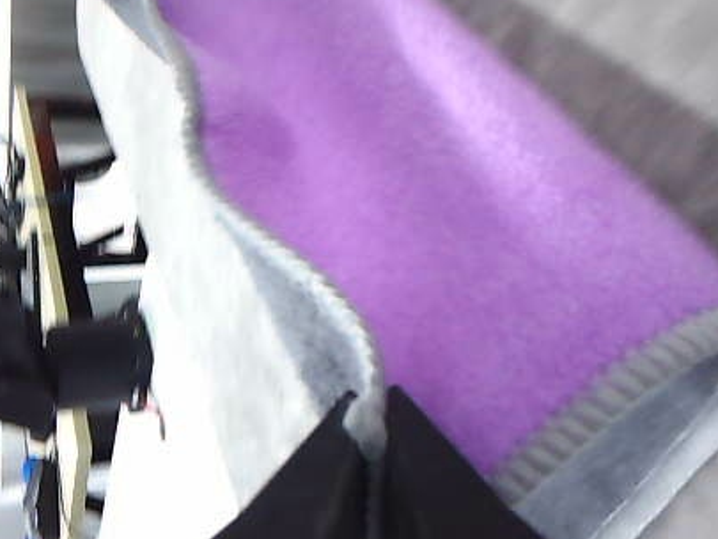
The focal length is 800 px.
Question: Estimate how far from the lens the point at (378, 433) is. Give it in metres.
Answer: 0.110

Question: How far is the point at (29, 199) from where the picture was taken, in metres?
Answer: 1.198

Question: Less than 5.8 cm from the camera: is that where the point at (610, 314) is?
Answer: Nope.

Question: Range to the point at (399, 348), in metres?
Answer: 0.154

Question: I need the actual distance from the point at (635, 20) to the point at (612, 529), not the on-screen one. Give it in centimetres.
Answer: 9.7

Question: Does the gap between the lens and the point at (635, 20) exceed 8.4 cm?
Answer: Yep.

